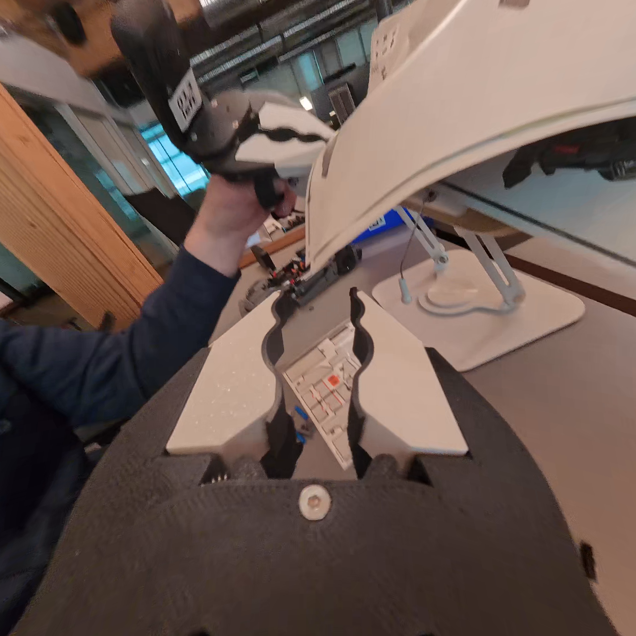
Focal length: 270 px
Work out how far pixel x=603, y=203 is from the camera's viewpoint.
Answer: 0.119 meters.
Work out how far pixel x=9, y=244 is from the camera's viewpoint.
Answer: 0.635 meters.
Work out how far pixel x=63, y=313 is from the camera's viewpoint.
Answer: 2.667 meters.
Work out how far pixel x=253, y=22 is from the camera's viewpoint.
Answer: 4.319 meters.
Work out how far pixel x=555, y=116 is from the camera's viewpoint.
Answer: 0.081 meters.
Work out how far pixel x=476, y=308 is from the camera's viewpoint.
Answer: 0.328 meters.
